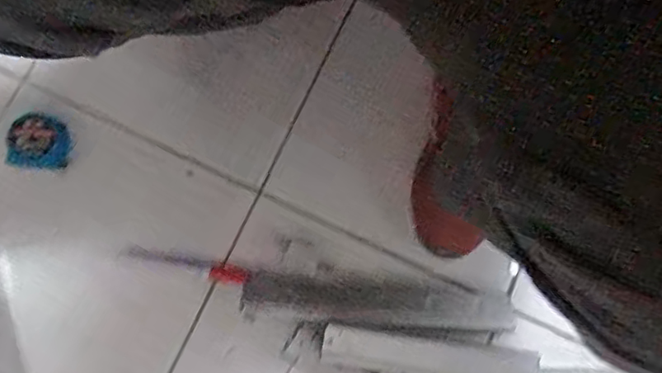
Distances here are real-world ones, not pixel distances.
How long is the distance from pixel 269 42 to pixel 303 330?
1.065ft

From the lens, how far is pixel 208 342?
0.63 meters

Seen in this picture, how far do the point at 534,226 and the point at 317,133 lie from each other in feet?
1.17

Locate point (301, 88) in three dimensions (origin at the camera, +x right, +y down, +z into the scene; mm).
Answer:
(-34, -113, 690)

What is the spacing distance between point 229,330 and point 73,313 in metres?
0.17

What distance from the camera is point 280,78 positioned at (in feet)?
2.25

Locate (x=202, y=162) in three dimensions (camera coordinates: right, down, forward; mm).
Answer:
(-146, -28, 674)

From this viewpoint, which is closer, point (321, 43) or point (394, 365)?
point (394, 365)

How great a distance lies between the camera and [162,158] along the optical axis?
668 millimetres

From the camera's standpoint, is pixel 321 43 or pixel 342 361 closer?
pixel 342 361

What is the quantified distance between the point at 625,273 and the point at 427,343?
34.3 centimetres

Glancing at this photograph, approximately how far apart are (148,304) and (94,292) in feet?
0.20

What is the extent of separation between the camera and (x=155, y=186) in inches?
26.08

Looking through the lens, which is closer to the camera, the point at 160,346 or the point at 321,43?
the point at 160,346

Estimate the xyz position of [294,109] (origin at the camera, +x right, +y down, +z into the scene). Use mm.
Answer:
(-42, -89, 688)

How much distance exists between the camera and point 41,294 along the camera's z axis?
62.5 centimetres

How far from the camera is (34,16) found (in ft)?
1.22

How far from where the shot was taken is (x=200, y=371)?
0.62 meters

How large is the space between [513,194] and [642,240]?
91 millimetres

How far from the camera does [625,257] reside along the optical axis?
1.034ft

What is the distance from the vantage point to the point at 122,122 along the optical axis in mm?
661
